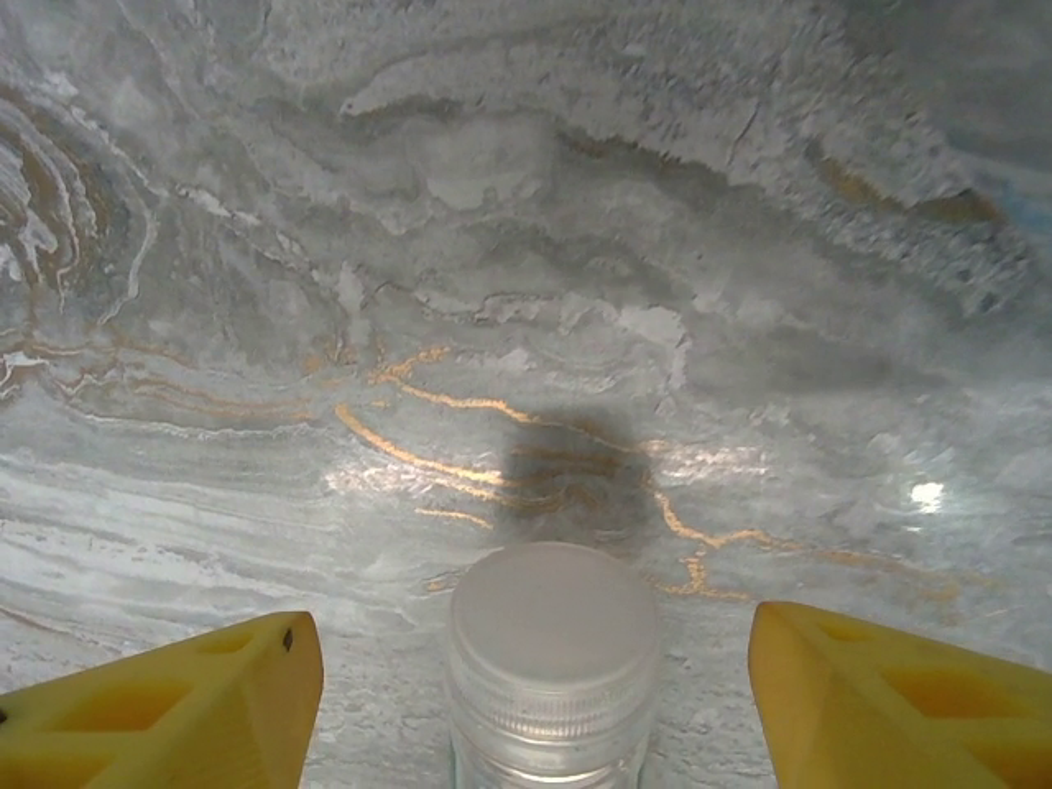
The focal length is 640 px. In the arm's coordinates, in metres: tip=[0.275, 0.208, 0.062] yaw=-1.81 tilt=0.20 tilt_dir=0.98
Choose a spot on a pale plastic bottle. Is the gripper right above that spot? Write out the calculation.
Pale plastic bottle: pixel (553, 641)
Spot straight below the gripper: (574, 478)
Gap right in the picture ≈ 0.001 m
Gap up in the picture ≈ -0.015 m
Picture right, in the arm's axes = (cos(yaw), sin(yaw)) = (cos(-1.81), sin(-1.81)) = (-0.237, -0.972)
Picture up, in the arm's axes = (-sin(yaw), cos(yaw)) = (0.972, -0.237)
Move = gap right × picture right + gap up × picture up = 0.001 × (-0.237, -0.972) + (-0.015) × (0.972, -0.237) = (-0.015, 0.003) m
Goal = tip + move = (0.275, 0.208) + (-0.015, 0.003) = (0.260, 0.211) m
Length of the move = √((-0.015)² + 0.003²) = 0.015 m
Lined up (within 0.02 m)? 0.015 < 0.02, so yes
